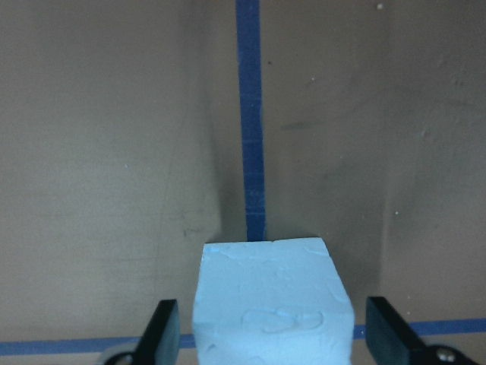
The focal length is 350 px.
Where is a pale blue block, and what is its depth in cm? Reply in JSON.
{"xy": [272, 304], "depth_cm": 13.2}
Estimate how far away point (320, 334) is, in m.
0.128
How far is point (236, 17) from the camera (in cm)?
15.0
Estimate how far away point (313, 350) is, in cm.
13.0
